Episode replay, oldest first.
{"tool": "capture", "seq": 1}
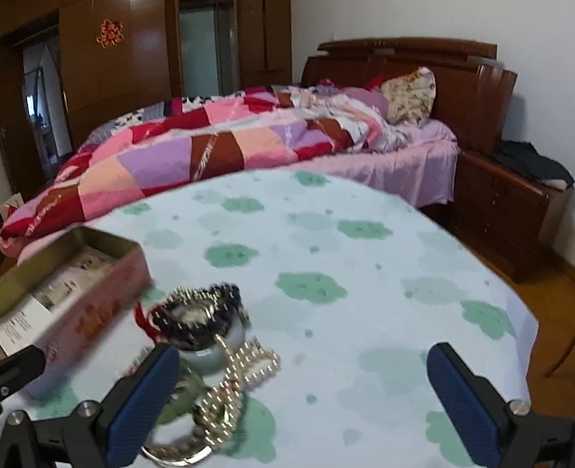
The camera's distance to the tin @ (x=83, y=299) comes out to 22 cm.
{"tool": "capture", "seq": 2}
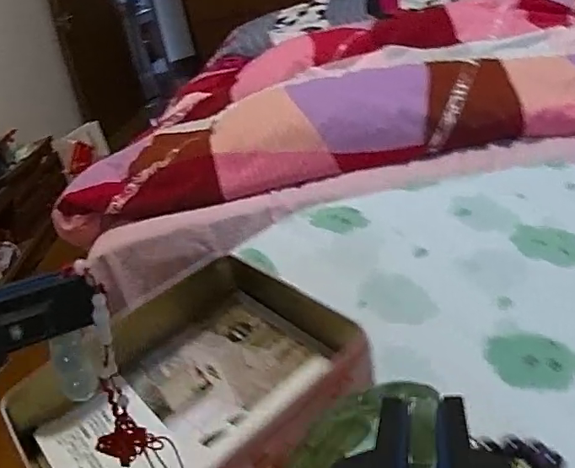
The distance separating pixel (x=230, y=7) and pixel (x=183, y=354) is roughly 318 cm.
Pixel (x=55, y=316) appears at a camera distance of 16 cm.
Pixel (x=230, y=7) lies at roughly 313 cm from the camera.
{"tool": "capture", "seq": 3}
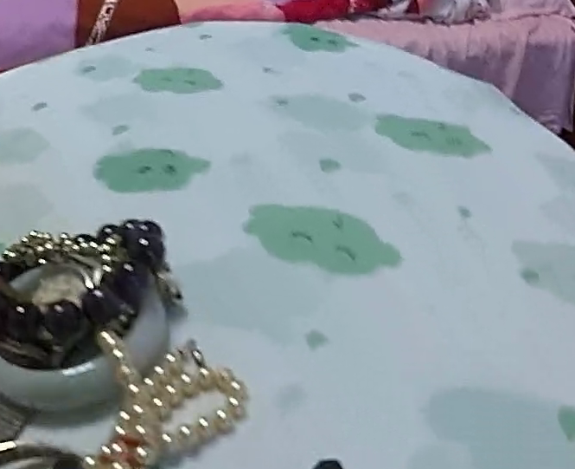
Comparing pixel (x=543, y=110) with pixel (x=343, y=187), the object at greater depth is pixel (x=543, y=110).
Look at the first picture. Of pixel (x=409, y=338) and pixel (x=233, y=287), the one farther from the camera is pixel (x=233, y=287).
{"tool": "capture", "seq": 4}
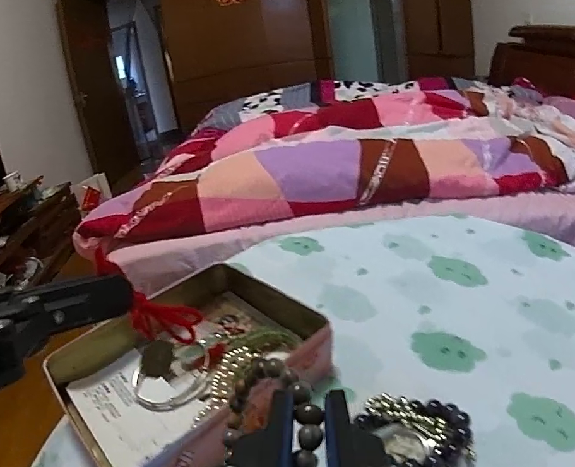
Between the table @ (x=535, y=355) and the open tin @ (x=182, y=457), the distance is 29 cm.
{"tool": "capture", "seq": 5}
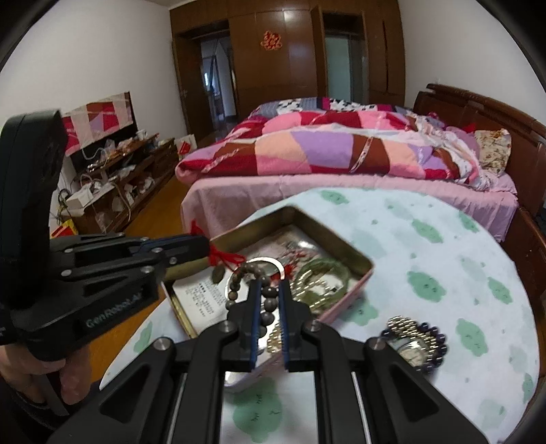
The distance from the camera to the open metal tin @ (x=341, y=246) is 24 cm.
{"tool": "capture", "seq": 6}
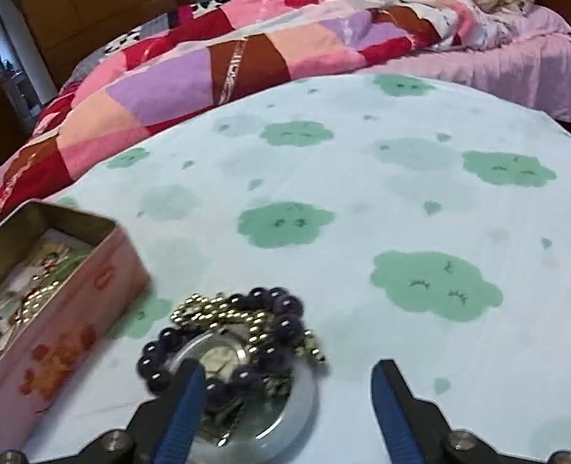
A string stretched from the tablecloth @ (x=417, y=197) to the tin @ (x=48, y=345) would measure 24 cm.
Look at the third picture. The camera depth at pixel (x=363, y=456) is 15 cm.
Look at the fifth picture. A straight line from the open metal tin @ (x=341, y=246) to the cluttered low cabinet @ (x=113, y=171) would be 187 cm long.
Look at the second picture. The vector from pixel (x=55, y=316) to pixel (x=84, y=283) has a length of 2 cm.
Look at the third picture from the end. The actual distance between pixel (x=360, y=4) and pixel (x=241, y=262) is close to 400 cm.
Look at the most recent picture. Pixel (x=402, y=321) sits 17 cm from the camera.
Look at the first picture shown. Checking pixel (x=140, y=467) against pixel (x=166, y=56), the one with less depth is pixel (x=140, y=467).
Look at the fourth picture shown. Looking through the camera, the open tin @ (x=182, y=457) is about 20 cm away.
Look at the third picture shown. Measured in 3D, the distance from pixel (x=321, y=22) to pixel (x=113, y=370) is 98 cm.
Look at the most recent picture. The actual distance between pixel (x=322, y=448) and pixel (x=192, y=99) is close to 80 cm.
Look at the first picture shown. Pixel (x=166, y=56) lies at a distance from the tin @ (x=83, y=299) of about 333 cm.
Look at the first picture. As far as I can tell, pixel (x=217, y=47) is 339 cm from the camera.
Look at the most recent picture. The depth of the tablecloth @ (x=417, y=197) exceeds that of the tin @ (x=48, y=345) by 6 cm.
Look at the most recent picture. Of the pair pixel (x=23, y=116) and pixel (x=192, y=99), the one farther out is pixel (x=23, y=116).
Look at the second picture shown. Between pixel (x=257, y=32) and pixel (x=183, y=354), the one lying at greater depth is pixel (x=257, y=32).
